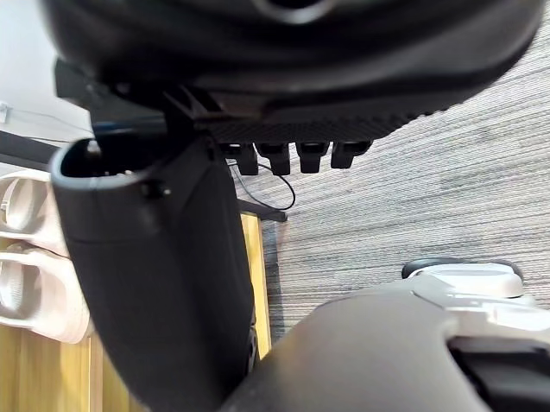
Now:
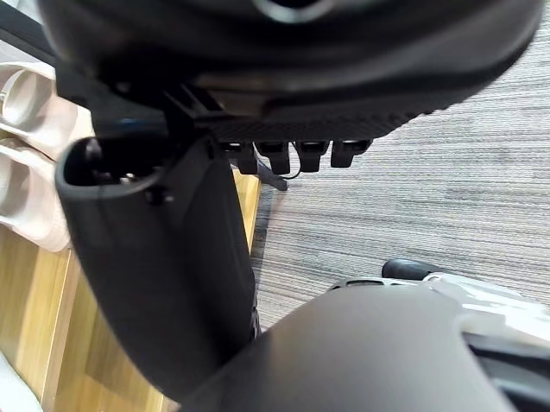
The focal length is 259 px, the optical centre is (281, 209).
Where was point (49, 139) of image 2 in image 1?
[51, 236]
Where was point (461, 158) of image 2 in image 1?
[445, 148]
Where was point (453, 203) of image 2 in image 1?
[451, 192]
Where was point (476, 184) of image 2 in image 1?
[467, 168]
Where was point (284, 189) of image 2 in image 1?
[284, 220]
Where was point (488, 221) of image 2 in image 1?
[491, 200]
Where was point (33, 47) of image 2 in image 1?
[20, 161]
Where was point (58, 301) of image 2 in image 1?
[87, 391]
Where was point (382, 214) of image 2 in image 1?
[385, 220]
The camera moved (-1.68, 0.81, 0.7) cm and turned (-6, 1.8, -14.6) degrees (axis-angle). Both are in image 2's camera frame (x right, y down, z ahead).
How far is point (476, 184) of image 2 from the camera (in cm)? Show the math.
Match in image 1: (467, 168)
Lens distortion: small
With the camera's turn undone = (467, 168) rotated by (6, -1.8, 14.6) degrees = (465, 188)
Shift in x = 465 - 476 = -11 px
Pixels from centre = 465 - 281 = 184 px
Depth = (focal length * move right - pixels from centre * move ahead) / shift = (259 * (-1.68) - 184 * 0.7) / (-11) = (-435.12 - 128.8) / (-11) = -563.92 / (-11) = 51.3 cm
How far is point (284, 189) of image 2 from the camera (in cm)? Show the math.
Match in image 1: (284, 220)
Lens distortion: small
With the camera's turn undone = (284, 220) rotated by (6, -1.8, 14.6) degrees = (277, 193)
Shift in x = 277 - 284 = -7 px, too small to triangulate
Depth ≈ 69.2 cm
